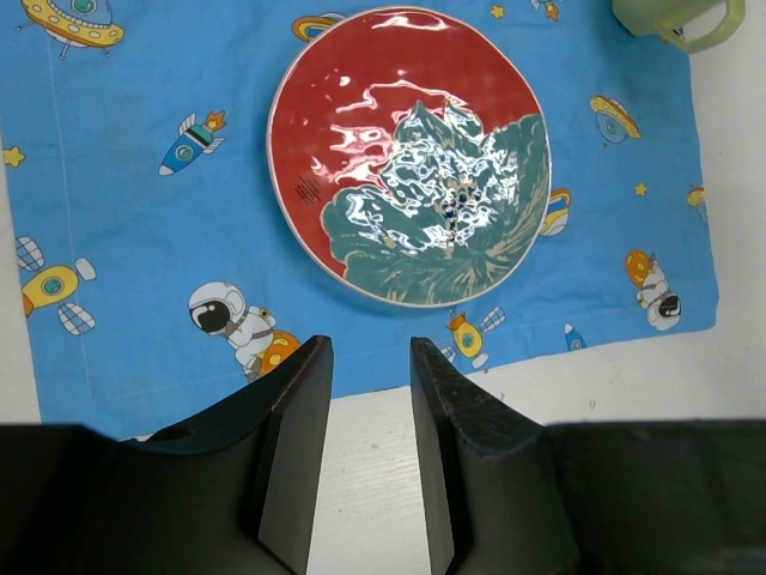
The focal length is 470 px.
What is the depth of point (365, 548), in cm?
34.4
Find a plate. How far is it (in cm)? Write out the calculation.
Pixel: (407, 157)
Edge pixels: (304, 52), (517, 265)
Size in the image = sqrt((517 - 304)^2 + (265 - 52)^2) = 301 px
Physical size ≈ 21.3 cm
Distance from the camera = focal length * physical size / size in the image = 470 * 21.3 / 301 = 33.3 cm
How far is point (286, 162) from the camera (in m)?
0.310
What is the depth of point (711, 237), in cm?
44.3
